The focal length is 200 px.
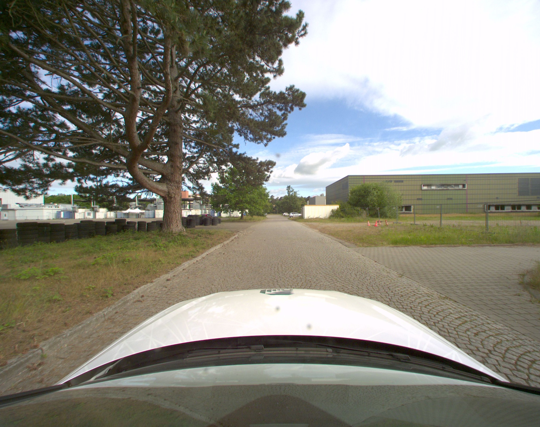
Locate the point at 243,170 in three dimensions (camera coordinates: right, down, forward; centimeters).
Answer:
(-247, -342, 1673)

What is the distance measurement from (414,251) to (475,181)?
61475 mm

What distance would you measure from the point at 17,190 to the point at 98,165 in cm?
461

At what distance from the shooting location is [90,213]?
7258 cm

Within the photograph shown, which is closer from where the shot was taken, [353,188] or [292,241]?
[292,241]

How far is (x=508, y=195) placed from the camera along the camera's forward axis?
162 feet

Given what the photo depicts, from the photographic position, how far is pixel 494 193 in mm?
49336

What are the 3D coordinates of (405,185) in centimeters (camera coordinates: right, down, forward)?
(3229, -660, 4965)

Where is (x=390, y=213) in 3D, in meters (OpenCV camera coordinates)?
(18.70, 0.19, 32.26)

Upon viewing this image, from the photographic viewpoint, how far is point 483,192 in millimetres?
49380

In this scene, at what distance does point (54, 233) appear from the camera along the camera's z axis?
34.3ft

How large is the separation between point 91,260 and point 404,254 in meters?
9.46

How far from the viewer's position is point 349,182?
49854 mm

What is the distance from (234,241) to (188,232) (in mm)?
2689

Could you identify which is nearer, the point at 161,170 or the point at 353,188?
the point at 161,170

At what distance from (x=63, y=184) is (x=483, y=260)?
60.8 feet

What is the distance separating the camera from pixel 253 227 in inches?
870

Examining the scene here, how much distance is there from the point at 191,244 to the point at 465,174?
65.8m

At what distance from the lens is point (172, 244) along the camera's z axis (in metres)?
8.08

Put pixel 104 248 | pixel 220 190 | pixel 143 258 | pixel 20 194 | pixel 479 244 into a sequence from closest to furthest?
pixel 143 258 → pixel 104 248 → pixel 479 244 → pixel 20 194 → pixel 220 190

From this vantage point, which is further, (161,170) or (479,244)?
(161,170)

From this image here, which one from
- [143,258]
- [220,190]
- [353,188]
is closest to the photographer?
[143,258]

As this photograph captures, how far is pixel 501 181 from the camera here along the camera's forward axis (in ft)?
162
